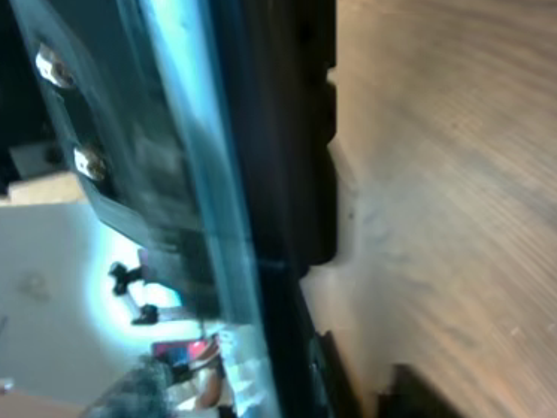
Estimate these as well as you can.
1. What's the z-distance of pixel 371,79 from the camera?
A: 13.2 in B: 8.1 in
A
2. Estimate the true distance between pixel 63,293 and pixel 41,297.
A: 4.6 in B: 1.4 in C: 8.4 in D: 2.6 in
C
3. What depth would a depth sensor at the camera report for pixel 469,202?
A: 32.9 in B: 17.2 in C: 62.9 in D: 9.0 in
D
4. i need the depth for pixel 2,227
A: 105.7 in B: 292.0 in C: 175.7 in D: 485.2 in
C
5. Measure pixel 2,227 to pixel 371,79, straight line.
A: 192.2 in B: 54.9 in C: 102.8 in D: 359.6 in
A
6. What distance is there between pixel 400,108 and pixel 441,170?
A: 1.3 in B: 2.4 in
B
7. Farther one, pixel 441,170 or pixel 63,293?
A: pixel 63,293 B: pixel 441,170
A
